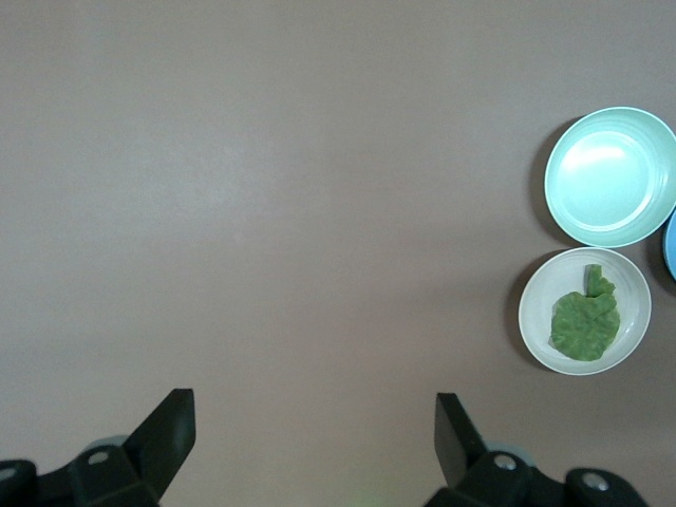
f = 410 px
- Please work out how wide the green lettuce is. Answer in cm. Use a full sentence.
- The true width of the green lettuce is 12.5 centimetres.
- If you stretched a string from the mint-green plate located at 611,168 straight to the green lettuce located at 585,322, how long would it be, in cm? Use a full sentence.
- The distance of the mint-green plate located at 611,168 from the green lettuce located at 585,322 is about 23.3 centimetres.
